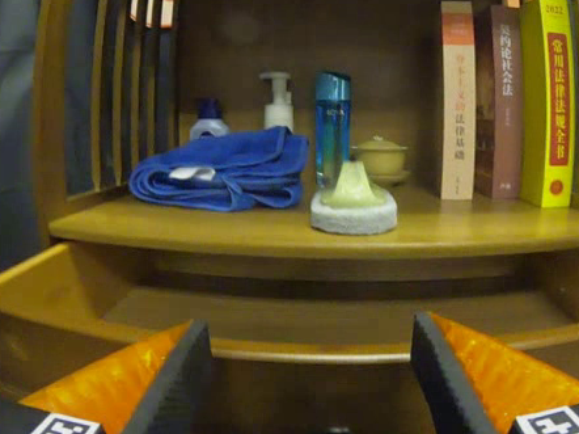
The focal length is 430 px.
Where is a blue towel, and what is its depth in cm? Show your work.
Pixel: (257, 161)
Edge pixels: (132, 176), (304, 166)
Apparent size = √((304 - 132)² + (176 - 166)²) = 172 px
Real size ≈ 19.8 cm
Depth = focal length · real size / apparent size = 430 · 19.8 / 172 = 49.5 cm
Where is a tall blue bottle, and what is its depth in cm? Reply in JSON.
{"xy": [332, 85], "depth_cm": 62.3}
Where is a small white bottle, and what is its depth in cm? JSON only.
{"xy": [279, 112], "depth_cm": 66.2}
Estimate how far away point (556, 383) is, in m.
0.083
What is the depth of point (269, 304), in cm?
47.3
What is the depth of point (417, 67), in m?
0.682
